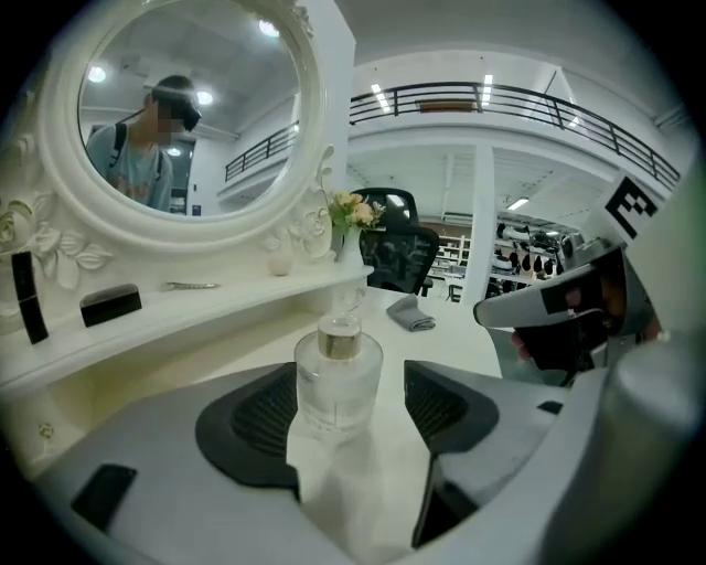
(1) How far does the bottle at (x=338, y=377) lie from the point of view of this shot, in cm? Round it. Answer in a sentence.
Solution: In camera coordinates, the bottle at (x=338, y=377) has a depth of 9cm.
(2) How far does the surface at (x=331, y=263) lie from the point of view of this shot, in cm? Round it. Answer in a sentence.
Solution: In camera coordinates, the surface at (x=331, y=263) has a depth of 49cm.
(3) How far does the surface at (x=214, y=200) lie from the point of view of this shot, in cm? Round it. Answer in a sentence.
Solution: In camera coordinates, the surface at (x=214, y=200) has a depth of 343cm.
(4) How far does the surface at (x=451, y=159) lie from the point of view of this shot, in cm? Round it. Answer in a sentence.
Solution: In camera coordinates, the surface at (x=451, y=159) has a depth of 202cm.
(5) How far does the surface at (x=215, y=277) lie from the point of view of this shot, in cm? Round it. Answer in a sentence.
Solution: In camera coordinates, the surface at (x=215, y=277) has a depth of 21cm.
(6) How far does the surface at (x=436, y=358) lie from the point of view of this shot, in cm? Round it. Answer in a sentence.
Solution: In camera coordinates, the surface at (x=436, y=358) has a depth of 22cm.
